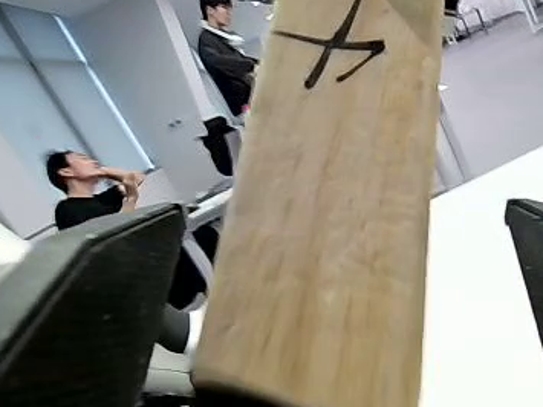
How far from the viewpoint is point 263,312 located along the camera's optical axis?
0.073 m

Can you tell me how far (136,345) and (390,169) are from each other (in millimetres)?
55

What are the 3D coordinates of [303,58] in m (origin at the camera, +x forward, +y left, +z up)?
(0.095, -0.007, 0.030)

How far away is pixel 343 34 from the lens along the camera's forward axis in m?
0.091

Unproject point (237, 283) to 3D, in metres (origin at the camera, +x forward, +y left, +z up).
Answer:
(0.074, 0.005, -0.013)

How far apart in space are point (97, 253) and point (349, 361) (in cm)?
4.2

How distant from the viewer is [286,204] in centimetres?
8.1

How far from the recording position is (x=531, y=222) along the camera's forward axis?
90 mm

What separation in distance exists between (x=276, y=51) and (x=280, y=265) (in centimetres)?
5.1

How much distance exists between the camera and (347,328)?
0.071m

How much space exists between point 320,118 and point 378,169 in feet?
0.048

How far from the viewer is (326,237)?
79 millimetres

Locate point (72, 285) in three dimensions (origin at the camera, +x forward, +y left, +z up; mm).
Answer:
(72, 28, -12)

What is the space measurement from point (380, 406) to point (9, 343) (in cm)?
5.0

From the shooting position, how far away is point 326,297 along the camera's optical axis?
74mm

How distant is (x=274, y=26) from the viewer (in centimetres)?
10.3

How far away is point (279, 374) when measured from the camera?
75 millimetres
